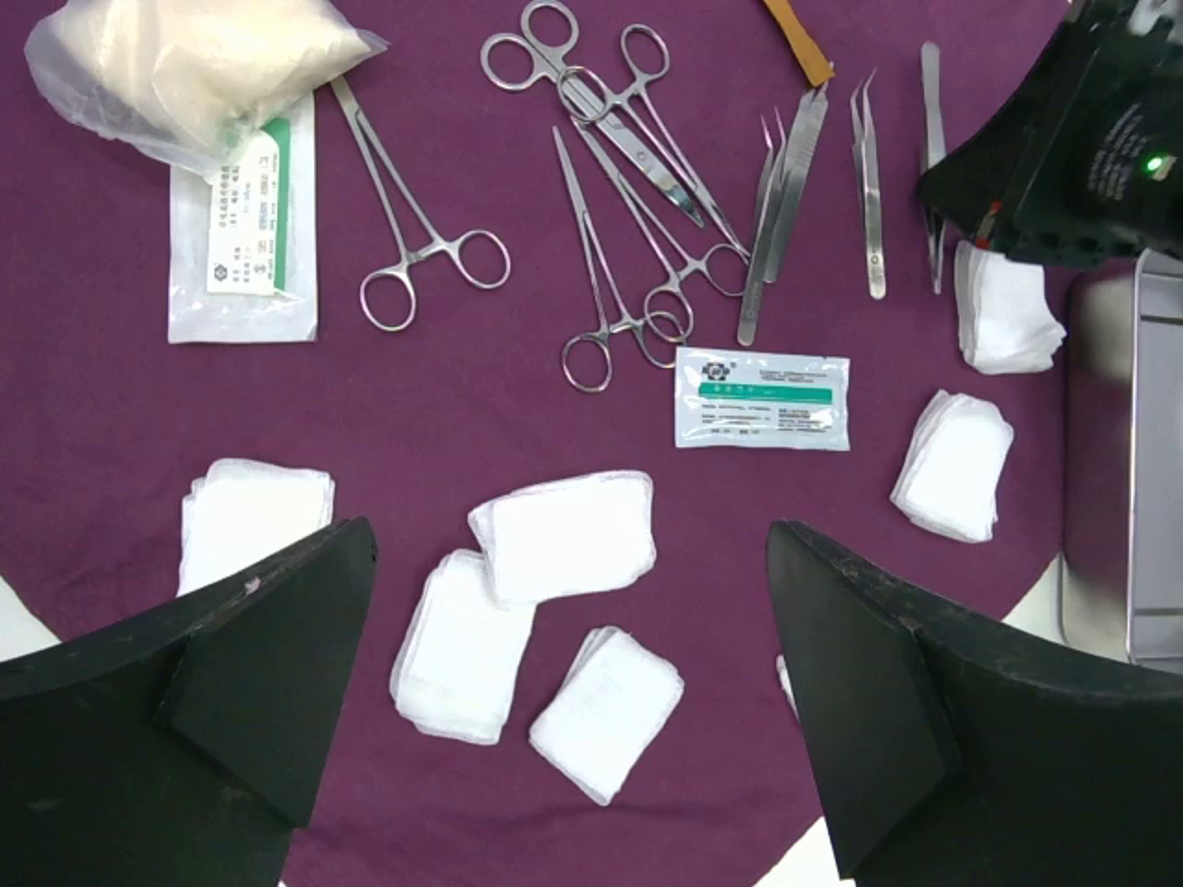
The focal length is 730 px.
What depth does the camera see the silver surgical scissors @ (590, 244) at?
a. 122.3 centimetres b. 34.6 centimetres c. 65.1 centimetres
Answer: b
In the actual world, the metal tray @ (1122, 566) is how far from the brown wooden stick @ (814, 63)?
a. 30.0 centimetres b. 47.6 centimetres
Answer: a
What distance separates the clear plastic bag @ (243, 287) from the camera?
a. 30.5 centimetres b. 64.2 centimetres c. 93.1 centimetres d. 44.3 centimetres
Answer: a
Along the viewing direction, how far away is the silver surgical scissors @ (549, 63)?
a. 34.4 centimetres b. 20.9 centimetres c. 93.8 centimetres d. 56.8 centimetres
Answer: a
